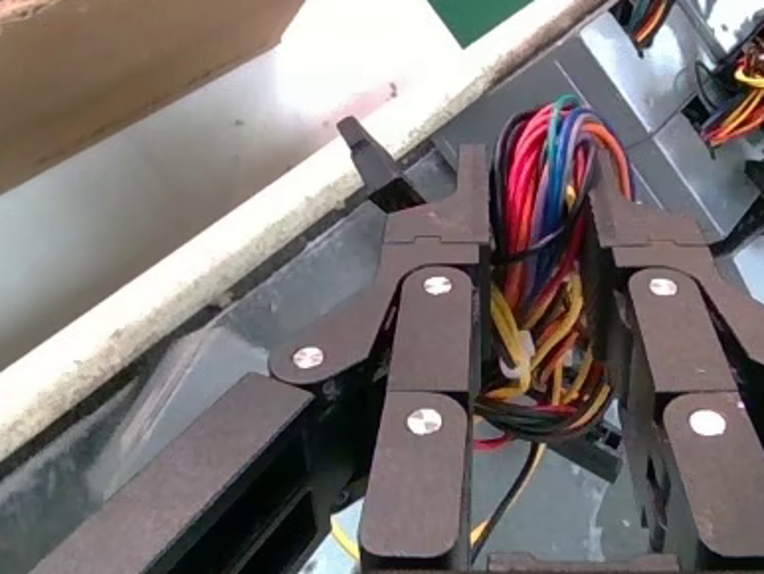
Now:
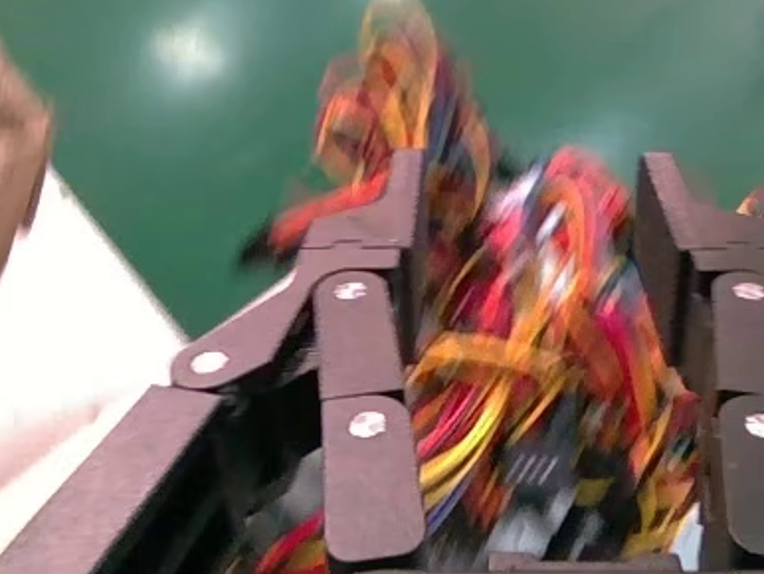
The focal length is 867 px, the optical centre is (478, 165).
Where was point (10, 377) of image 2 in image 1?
[334, 55]
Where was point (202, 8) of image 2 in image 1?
out of view
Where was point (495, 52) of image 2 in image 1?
out of view
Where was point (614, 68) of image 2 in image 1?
out of view
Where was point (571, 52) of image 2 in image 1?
out of view
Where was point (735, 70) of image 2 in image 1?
out of view
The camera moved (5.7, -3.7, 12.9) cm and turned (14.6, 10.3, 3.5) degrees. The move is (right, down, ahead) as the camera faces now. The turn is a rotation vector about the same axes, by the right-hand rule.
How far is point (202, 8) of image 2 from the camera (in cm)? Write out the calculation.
In image 1: out of view, so can't triangulate
Depth ~ 177.4 cm
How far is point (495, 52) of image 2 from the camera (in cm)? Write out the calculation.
In image 1: out of view, so can't triangulate
Depth ~ 229.0 cm
